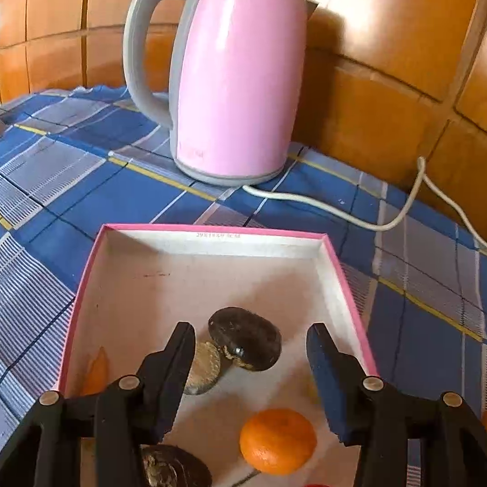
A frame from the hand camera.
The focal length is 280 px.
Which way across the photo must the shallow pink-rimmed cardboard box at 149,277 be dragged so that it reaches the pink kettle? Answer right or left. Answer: right
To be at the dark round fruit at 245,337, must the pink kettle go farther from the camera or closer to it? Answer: closer
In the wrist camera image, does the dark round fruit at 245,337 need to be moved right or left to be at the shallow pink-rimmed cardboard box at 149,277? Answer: left
